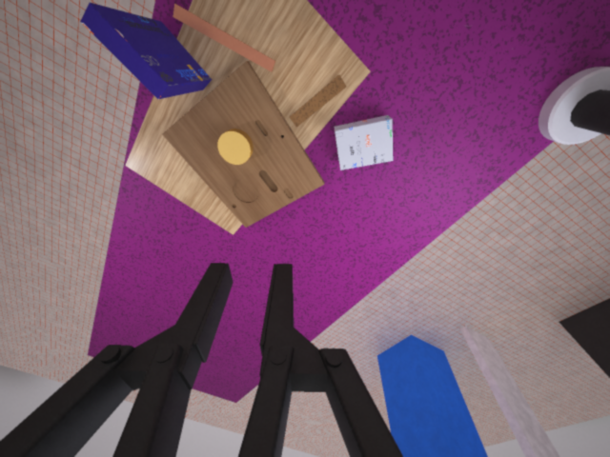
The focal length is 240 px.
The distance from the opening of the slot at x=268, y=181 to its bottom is 0.3 in.
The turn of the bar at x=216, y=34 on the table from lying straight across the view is 26 degrees.
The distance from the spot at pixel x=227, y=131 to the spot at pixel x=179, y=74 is 3.5 in.
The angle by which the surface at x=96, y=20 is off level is 1 degree.
